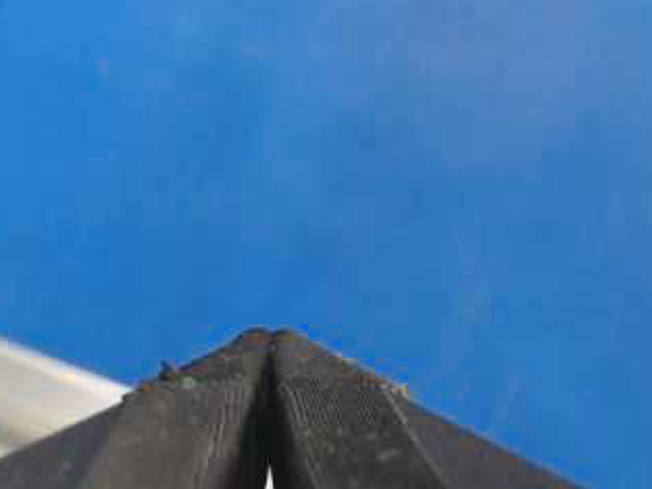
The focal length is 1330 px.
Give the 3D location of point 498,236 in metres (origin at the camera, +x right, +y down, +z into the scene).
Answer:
(0.036, -0.002, 0.277)

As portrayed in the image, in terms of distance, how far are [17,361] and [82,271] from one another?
0.063 m

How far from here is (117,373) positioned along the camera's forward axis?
9.82 inches

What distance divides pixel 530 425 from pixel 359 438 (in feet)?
0.501

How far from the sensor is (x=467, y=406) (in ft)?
0.828

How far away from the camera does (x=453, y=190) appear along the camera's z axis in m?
0.283

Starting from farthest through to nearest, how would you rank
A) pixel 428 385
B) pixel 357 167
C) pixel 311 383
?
pixel 357 167 > pixel 428 385 > pixel 311 383

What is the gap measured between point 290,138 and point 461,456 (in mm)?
195

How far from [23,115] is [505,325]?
0.368ft

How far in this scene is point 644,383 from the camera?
259 mm

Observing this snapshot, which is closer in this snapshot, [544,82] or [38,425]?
[38,425]

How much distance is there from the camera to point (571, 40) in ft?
1.028

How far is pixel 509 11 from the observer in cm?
31.7

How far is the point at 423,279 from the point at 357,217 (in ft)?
0.066

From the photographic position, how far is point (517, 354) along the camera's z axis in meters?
0.260

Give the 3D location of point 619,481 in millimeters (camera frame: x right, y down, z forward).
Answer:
(54, 44, 245)

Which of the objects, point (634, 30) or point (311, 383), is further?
point (634, 30)

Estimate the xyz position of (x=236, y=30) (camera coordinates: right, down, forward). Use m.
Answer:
(-0.021, -0.049, 0.306)

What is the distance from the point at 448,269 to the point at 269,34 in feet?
0.244

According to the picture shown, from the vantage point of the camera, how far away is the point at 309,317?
0.261 meters

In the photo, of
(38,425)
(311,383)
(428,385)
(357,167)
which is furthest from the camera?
(357,167)

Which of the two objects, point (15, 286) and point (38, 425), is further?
point (15, 286)

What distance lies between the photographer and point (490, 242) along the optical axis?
276 mm
